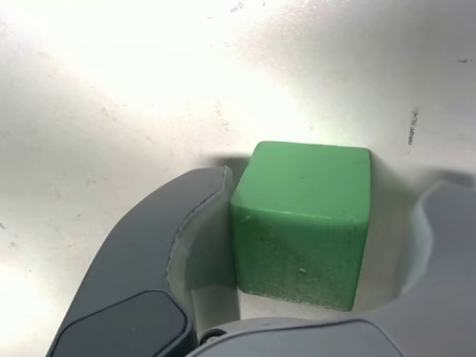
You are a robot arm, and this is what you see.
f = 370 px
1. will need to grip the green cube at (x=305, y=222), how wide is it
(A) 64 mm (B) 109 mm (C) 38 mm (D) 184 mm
C
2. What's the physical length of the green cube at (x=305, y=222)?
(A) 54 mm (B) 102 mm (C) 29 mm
A
